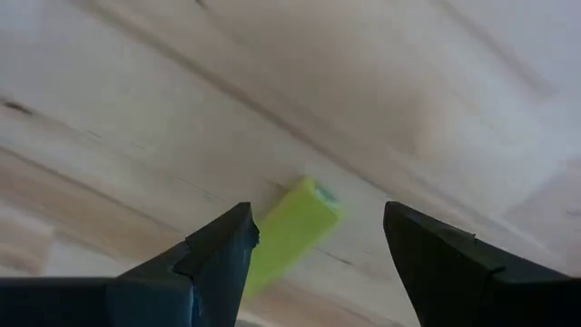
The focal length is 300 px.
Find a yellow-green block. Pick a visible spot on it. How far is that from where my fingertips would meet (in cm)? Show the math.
Where the fingertips would meet: pixel (324, 214), depth ~ 10.9 cm
Yellow-green block: pixel (305, 214), depth ~ 13.2 cm
Forward = object depth - fingertip depth = 13.2 - 10.9 = 2.3 cm
Right of the fingertips ~ -0.6 cm
Down from the fingertips ~ 0.4 cm
Distance = sqrt(forward**2 + right**2 + down**2) = sqrt(2.3**2 + (-0.6)**2 + 0.4**2) = 2.4 cm
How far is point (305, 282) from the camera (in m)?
0.166
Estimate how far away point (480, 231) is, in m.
0.148
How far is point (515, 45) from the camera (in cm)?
11.0
